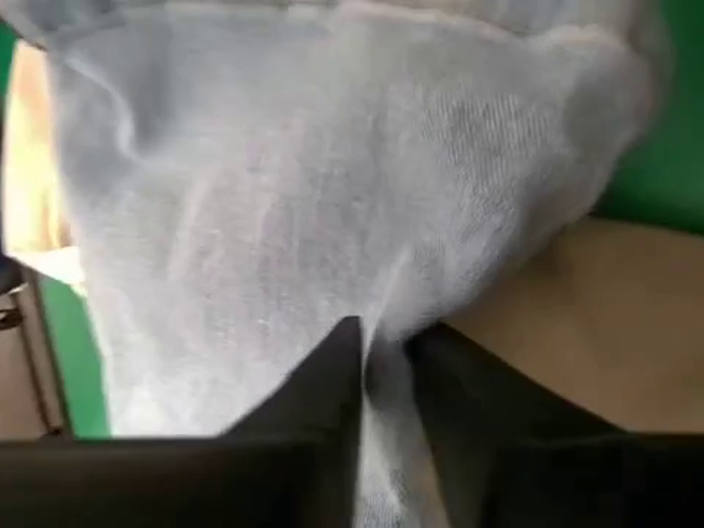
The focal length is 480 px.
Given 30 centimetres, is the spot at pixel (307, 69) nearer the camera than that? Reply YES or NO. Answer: YES
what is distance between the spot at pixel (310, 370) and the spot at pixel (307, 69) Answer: Approx. 9.6 centimetres
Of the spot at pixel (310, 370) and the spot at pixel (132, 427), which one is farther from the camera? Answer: The spot at pixel (132, 427)
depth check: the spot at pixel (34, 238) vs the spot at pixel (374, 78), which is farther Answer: The spot at pixel (34, 238)
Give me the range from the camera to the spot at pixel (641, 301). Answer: Approx. 13.9 centimetres
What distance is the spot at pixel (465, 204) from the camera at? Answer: Approx. 10.8 centimetres
